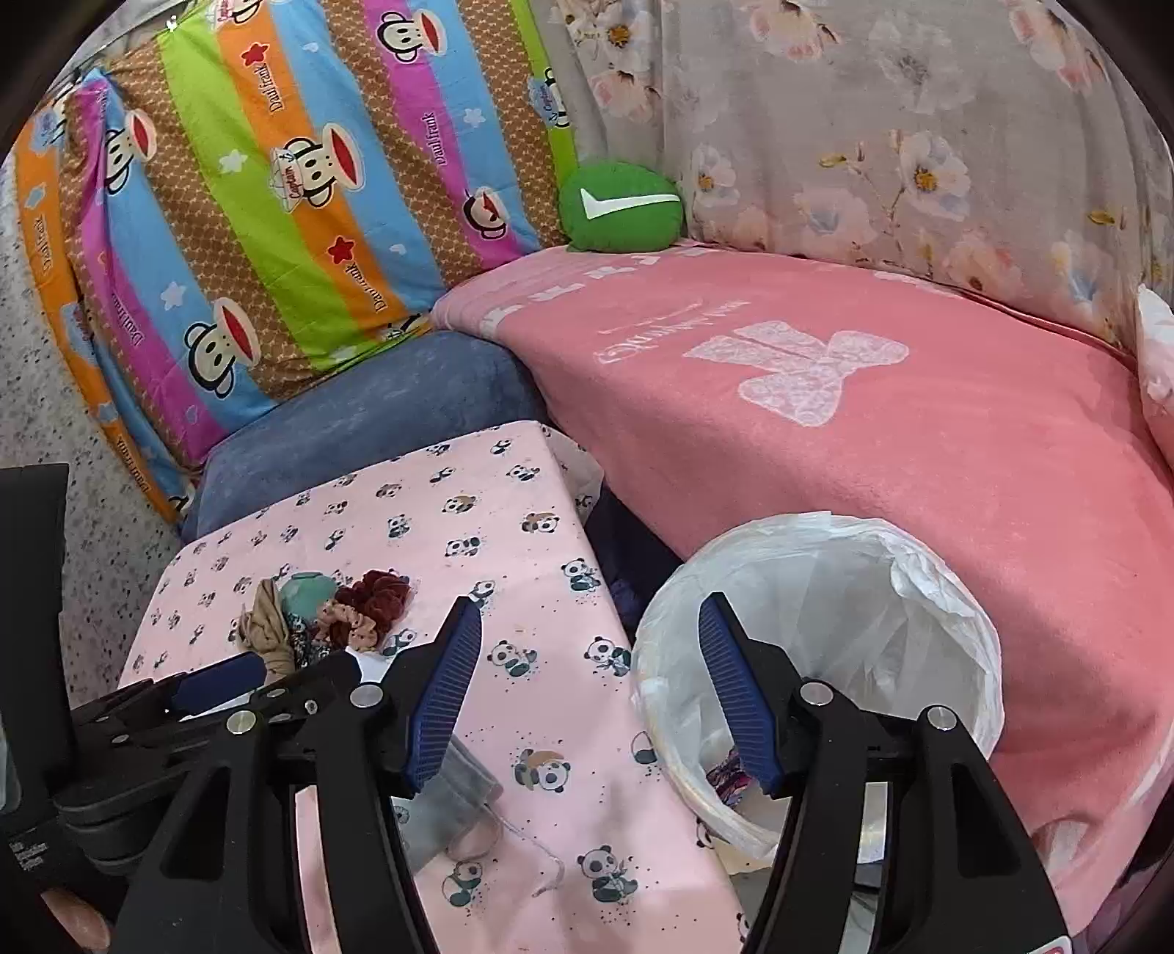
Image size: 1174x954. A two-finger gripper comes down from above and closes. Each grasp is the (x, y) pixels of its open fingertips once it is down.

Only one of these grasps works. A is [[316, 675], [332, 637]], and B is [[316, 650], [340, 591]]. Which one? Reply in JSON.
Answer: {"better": "B", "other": "misses"}

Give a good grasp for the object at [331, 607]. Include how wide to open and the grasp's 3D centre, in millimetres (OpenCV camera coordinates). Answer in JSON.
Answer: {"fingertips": [[333, 635], [347, 600]], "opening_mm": 36, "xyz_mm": [-203, 100, 321]}

